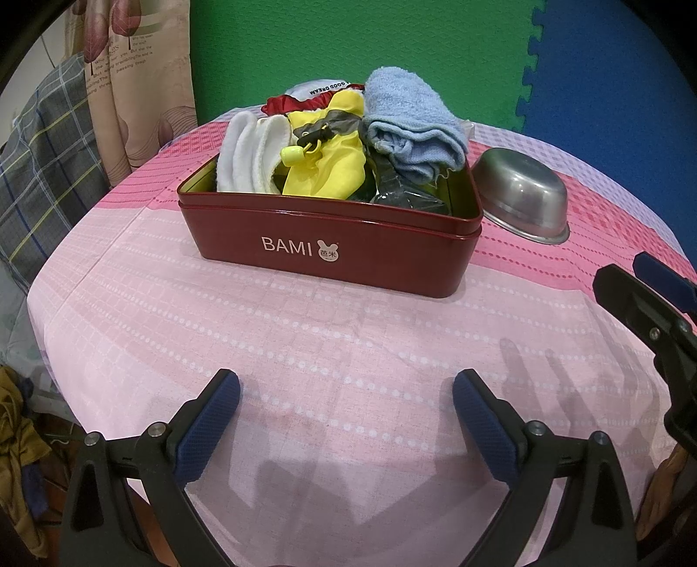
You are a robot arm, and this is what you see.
the surface at column 405, row 401-to-surface at column 524, row 197 depth gap - 66 mm
camera-to-surface at column 321, row 383 distance - 113 mm
proximity winner the surface at column 429, row 483 vs the surface at column 201, row 381 - the surface at column 429, row 483
